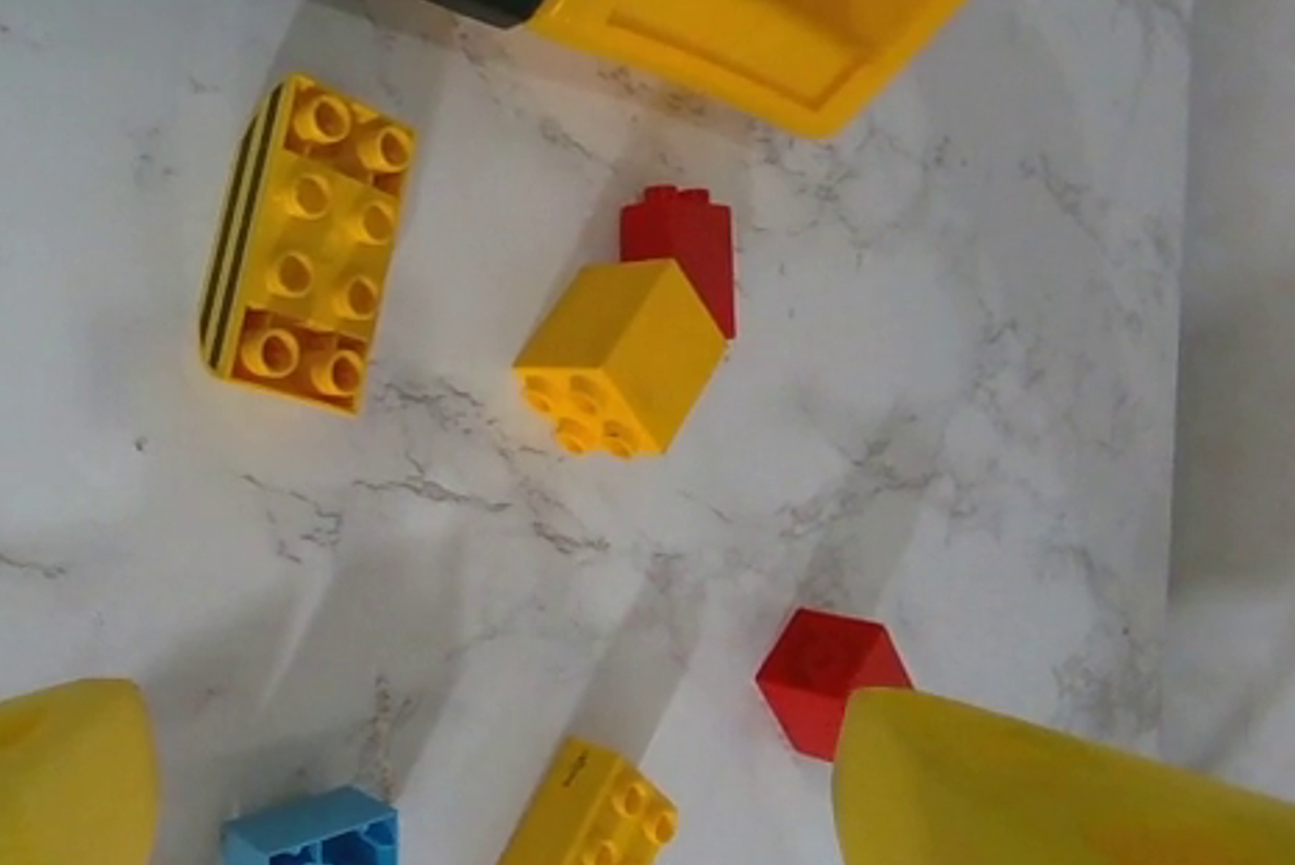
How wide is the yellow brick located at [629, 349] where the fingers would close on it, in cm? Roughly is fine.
4 centimeters
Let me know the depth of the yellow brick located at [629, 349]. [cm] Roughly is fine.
26 centimeters
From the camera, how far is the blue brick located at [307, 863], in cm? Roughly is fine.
22 centimeters
